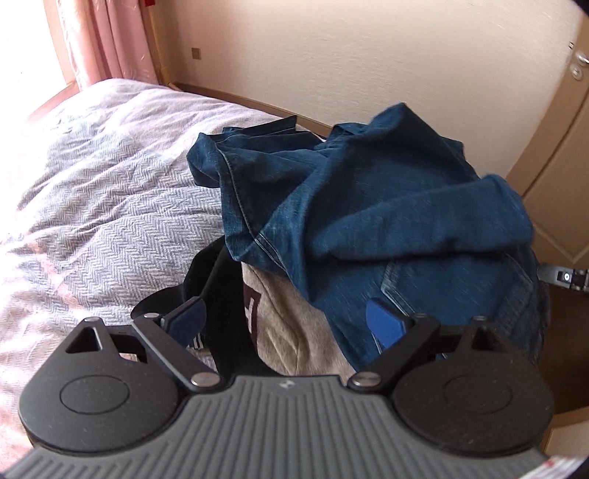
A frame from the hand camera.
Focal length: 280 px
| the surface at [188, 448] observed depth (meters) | 0.039 |
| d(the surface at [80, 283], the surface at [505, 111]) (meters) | 1.443 |
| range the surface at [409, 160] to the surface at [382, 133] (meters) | 0.040 |
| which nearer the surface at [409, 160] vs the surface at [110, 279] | surface at [409, 160] |
